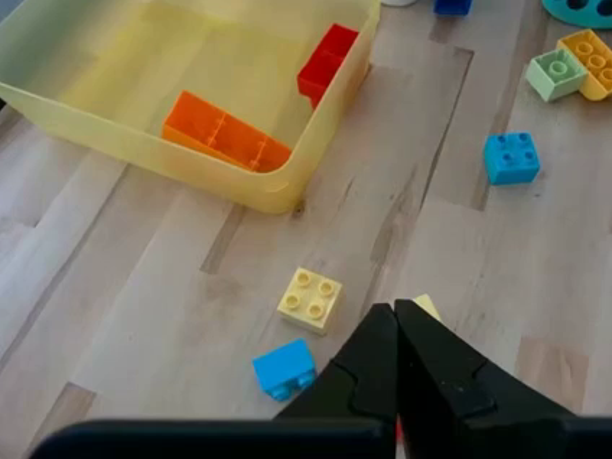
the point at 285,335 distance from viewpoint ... 30.7 centimetres
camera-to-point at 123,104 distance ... 40.9 centimetres
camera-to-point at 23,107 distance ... 35.7 centimetres
